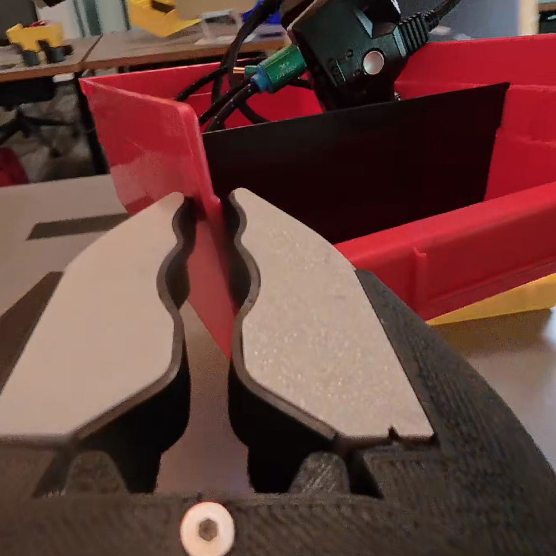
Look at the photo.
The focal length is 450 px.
### At what distance from the camera does the switch at 350,50 appear?
a) 0.263 m
b) 0.913 m
c) 0.490 m
d) 1.700 m
a)

### Report the depth value at the black divider at 346,160.
a) 0.401 m
b) 0.115 m
c) 0.215 m
d) 0.750 m
c)

### Estimate depth: pixel 254,204.
a) 0.116 m
b) 0.190 m
a)

### Determine whether the red bin at 514,235 or pixel 365,545 is closer to the camera.
a) the red bin at 514,235
b) pixel 365,545
b)

